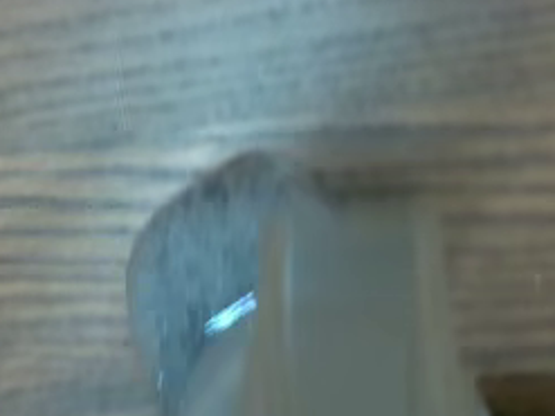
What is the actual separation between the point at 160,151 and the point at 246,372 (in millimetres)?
70

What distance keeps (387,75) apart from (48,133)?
100 millimetres

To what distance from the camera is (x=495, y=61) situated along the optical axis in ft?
0.689

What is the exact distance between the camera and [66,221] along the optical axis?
8.56 inches

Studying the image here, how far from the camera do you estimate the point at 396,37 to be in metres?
0.210

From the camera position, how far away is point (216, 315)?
0.219 metres

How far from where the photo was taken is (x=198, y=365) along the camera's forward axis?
8.70 inches

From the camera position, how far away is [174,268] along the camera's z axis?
0.716 feet

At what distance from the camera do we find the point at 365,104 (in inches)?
8.34

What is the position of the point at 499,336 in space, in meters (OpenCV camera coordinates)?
(0.066, 0.038, 0.218)

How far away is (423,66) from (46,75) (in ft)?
0.358

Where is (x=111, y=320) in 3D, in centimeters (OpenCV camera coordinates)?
(-5.1, 3.4, 22.0)

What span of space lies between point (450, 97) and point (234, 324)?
3.59 inches

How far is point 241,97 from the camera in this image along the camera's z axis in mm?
212

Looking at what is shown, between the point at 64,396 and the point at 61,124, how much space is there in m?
0.084

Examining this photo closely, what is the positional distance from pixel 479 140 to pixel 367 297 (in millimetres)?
56

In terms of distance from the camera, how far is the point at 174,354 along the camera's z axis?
0.221 metres

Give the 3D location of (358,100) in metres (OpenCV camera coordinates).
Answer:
(0.023, -0.031, 0.212)
